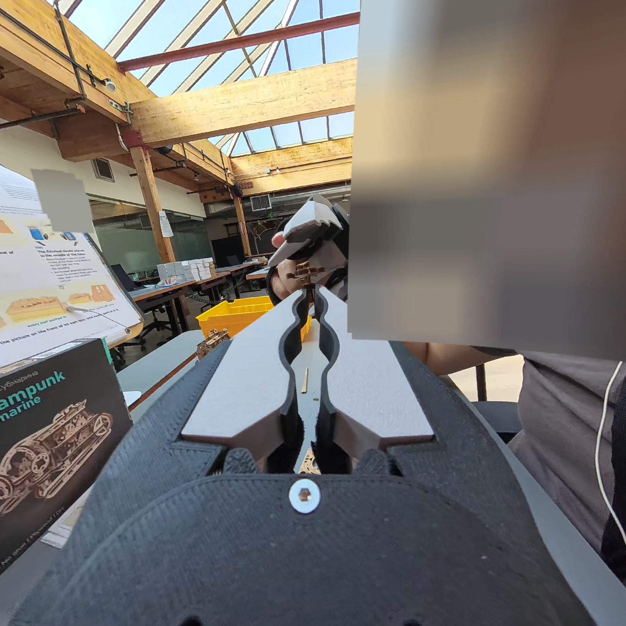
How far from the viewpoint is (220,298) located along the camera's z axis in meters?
4.61

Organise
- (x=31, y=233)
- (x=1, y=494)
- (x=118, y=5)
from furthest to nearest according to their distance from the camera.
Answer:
(x=118, y=5), (x=31, y=233), (x=1, y=494)

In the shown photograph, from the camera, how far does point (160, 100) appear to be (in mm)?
4010

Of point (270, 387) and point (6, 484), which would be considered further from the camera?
point (6, 484)

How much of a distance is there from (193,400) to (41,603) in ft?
0.13

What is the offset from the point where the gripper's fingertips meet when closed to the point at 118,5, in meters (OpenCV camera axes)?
(-2.655, -4.193, 3.439)

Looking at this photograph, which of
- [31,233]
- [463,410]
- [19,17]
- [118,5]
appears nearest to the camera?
[463,410]

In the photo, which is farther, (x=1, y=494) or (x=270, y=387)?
(x=1, y=494)

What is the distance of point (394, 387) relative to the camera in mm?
77

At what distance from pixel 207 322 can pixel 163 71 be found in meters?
6.35

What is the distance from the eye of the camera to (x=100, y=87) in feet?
11.75

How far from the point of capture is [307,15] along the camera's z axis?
4837mm

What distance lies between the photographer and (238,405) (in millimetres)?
72

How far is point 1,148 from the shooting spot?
3469mm

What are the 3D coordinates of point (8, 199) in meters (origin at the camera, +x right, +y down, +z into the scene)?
(-0.485, -0.182, 0.419)

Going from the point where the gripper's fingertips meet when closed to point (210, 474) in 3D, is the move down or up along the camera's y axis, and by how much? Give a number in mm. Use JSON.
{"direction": "down", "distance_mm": 50}

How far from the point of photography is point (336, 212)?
0.786 feet

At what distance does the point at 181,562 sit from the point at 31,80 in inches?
221.23

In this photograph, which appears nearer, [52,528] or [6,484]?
[6,484]

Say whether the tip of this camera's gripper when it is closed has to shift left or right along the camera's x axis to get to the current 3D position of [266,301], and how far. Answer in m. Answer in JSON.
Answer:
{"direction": "left", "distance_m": 0.156}

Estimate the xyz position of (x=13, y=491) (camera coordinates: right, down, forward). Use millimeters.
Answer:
(-286, 170, 251)

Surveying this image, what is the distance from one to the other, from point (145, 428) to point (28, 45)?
189.46 inches

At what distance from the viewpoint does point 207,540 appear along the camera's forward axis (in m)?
0.04

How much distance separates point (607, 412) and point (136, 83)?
6526 millimetres

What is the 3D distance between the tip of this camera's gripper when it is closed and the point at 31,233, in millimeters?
542

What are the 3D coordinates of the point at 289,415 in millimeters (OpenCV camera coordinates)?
(-7, 29, 74)

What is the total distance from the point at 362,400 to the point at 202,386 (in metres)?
0.05
